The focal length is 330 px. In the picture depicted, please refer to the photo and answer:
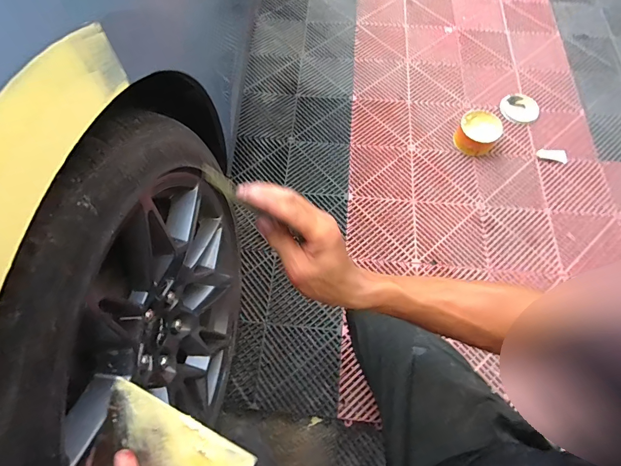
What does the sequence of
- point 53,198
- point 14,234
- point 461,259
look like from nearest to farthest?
point 14,234, point 53,198, point 461,259

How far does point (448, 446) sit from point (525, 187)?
2.732 ft

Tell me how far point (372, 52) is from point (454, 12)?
0.44 meters

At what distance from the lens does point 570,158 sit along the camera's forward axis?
41.75 inches

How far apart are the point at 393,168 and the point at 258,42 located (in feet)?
2.51

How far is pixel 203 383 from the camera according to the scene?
65.8cm

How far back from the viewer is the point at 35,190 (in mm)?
208

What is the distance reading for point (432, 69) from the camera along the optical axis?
124.6cm

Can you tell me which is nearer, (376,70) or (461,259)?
(461,259)

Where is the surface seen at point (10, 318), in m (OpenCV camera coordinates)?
(-0.218, 0.062, 0.240)

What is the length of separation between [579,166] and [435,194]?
48.1 cm

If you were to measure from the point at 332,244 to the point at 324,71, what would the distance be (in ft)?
3.57

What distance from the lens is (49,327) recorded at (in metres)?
0.26

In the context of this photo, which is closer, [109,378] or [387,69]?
[109,378]

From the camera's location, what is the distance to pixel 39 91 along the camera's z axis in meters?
0.22

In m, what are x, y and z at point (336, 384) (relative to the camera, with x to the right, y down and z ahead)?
(0.064, 0.369, 0.810)

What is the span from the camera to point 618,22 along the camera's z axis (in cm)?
152.9

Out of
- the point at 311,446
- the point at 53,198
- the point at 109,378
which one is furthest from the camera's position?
the point at 311,446

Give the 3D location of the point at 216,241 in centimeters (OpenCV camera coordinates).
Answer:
(-19.1, 1.8, 67.3)

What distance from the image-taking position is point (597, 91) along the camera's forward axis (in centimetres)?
124.6

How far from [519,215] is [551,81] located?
59.8 cm

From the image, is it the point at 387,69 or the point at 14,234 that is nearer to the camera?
the point at 14,234

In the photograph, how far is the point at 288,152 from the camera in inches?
42.60
